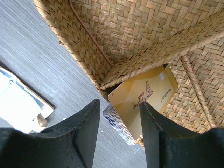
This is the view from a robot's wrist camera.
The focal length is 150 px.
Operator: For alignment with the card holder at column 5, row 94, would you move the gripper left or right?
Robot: left
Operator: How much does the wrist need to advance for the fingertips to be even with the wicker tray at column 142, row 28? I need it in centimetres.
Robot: 7.9 centimetres
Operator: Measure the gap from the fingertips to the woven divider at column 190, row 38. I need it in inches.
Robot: 3.4 inches
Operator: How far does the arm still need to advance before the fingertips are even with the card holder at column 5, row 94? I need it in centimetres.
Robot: 6.6 centimetres
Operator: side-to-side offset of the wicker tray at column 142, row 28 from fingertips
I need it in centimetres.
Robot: right by 2.5 centimetres
